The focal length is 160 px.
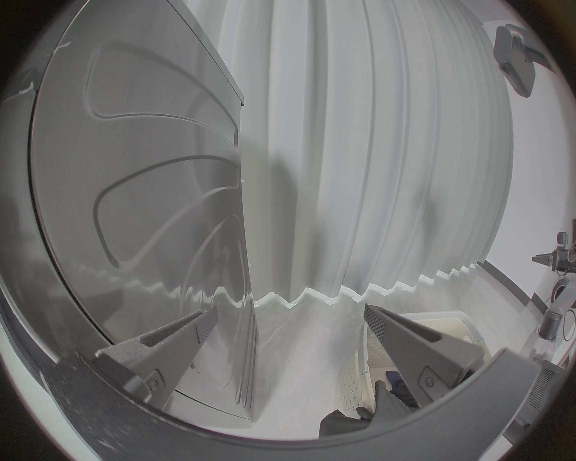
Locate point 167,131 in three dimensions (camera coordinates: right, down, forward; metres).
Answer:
(-0.092, -0.075, 0.088)

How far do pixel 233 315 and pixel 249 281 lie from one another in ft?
0.590

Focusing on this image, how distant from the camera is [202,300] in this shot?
154 mm

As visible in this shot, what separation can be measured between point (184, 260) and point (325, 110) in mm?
647

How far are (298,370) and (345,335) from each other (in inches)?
10.48

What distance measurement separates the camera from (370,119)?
43.0 cm

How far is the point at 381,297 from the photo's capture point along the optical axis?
0.795 m

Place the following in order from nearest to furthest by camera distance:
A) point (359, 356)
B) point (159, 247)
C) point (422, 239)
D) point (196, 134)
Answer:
1. point (159, 247)
2. point (196, 134)
3. point (359, 356)
4. point (422, 239)

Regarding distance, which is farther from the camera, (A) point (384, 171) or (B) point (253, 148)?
(A) point (384, 171)

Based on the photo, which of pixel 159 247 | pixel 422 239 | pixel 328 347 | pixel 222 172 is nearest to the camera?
pixel 159 247

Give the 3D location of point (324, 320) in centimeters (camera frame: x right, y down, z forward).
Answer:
(17.5, 43.7, 68.0)

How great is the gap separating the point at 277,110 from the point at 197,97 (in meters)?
0.448

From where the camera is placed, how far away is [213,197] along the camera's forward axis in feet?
0.639

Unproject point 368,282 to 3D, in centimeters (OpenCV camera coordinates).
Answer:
(43.5, 28.3, 76.0)

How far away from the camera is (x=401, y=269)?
76.7 cm

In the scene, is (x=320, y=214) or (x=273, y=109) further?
(x=320, y=214)

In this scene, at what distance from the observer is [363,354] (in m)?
0.247

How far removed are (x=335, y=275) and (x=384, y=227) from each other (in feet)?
1.055

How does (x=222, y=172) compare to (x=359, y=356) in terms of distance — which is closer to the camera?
(x=222, y=172)

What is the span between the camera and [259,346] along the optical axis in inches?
21.66

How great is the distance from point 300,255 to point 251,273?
0.729 feet

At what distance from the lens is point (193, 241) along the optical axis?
144 mm

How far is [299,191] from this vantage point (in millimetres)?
528
